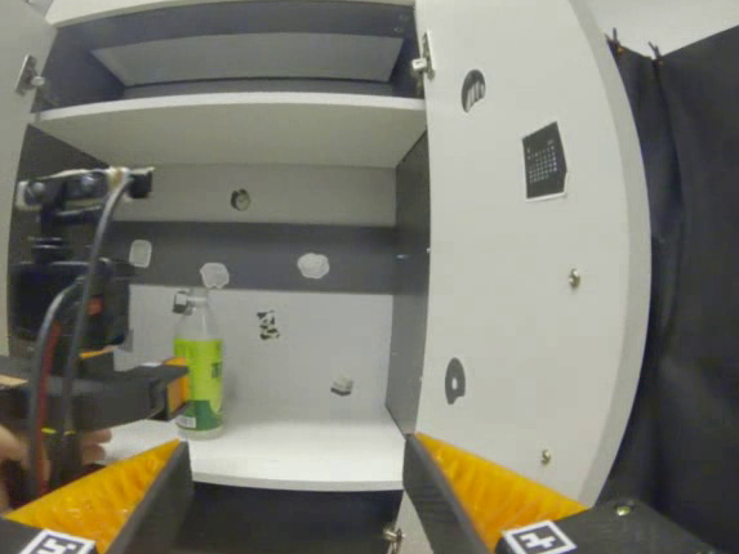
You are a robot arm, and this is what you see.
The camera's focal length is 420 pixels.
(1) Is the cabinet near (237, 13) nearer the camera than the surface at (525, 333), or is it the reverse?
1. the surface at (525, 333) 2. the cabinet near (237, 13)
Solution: 1
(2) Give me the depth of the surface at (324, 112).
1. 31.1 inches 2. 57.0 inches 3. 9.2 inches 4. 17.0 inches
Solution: 4
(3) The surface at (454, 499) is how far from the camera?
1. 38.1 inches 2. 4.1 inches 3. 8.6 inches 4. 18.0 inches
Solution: 2
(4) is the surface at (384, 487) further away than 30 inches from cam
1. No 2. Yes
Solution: 1
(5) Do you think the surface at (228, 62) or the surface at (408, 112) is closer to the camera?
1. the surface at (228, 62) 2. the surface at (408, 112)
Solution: 2
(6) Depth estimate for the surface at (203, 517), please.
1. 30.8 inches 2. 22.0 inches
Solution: 2
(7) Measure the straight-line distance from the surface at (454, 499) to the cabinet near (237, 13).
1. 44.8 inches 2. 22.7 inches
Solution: 2
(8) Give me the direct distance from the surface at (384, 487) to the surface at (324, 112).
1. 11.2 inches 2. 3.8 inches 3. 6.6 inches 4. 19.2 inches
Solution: 4
